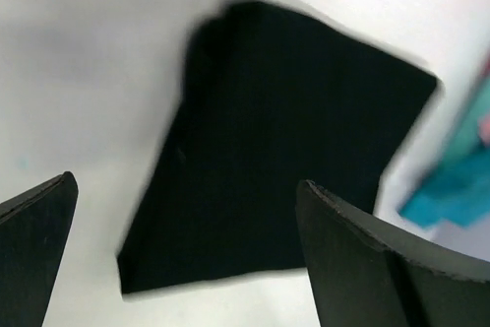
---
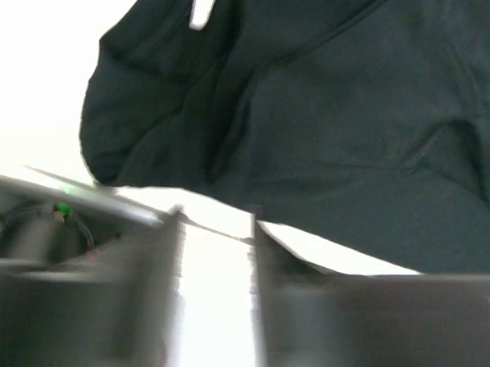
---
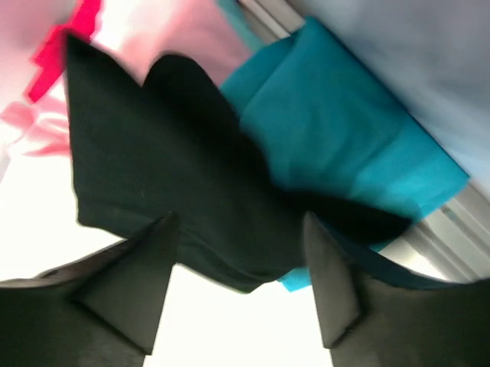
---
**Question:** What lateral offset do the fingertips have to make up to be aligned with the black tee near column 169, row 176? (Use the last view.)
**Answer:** 7.1cm left

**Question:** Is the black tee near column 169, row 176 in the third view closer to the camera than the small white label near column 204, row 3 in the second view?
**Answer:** no

